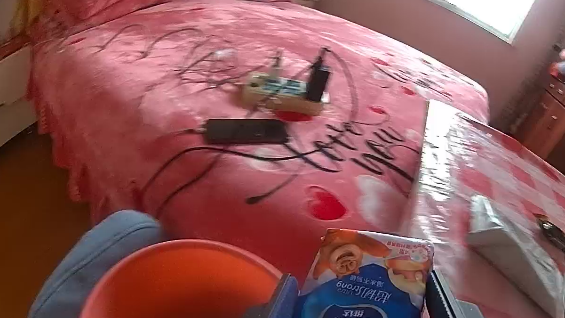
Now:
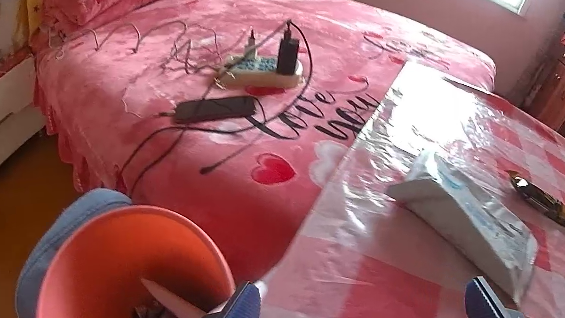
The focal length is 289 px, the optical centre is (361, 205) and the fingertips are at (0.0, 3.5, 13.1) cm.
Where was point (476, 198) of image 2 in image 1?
[521, 240]
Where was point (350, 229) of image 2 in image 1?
[444, 273]
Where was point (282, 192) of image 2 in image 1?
[340, 228]
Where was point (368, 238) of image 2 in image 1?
[458, 280]
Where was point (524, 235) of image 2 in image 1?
[555, 269]
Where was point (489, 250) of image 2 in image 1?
[541, 285]
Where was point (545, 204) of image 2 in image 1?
[563, 242]
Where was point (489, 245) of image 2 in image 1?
[541, 281]
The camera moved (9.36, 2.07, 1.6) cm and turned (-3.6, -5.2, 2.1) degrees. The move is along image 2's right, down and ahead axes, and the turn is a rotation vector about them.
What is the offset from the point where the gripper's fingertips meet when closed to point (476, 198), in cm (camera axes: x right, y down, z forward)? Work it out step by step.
In image 1: (521, 240)
Lens distortion: too large to triangulate
Estimated depth ≈ 24.4 cm
Right of the camera ≈ 10.3 cm
Down from the camera ≈ -0.7 cm
From the fingertips = (right, down, depth) - fingertips = (10.3, -0.7, 24.4) - (0.0, 3.5, 13.1) = (10.3, -4.2, 11.3) cm
Would closing now pinch that exact spot? no
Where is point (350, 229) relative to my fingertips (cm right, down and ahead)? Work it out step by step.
In image 1: (444, 273)
Lens distortion: small
Without the rotation = (444, 273) rotated by (3.6, 5.2, -2.1) degrees = (474, 252)
Parallax in x = 474 - 350 = 124 px
Pixels from centre = 474 - 361 = 113 px
Depth = (focal length · move right - pixels from centre · move ahead) / parallax = (289 · 9.36 - 113 · 1.6) / 124 = (2705.04 - 180.8) / 124 = 2524.24 / 124 = 20.4 cm
Right of the camera = (x - centre x) · depth / focal length = (350 - 361) · 20.4 / 289 = -0.8 cm
Down from the camera = (y - centre y) · depth / focal length = (229 - 205) · 20.4 / 289 = 1.7 cm
From the fingertips = (right, down, depth) - fingertips = (-0.8, 1.7, 20.4) - (0.0, 3.5, 13.1) = (-0.8, -1.8, 7.3) cm
Would closing now pinch that exact spot? no
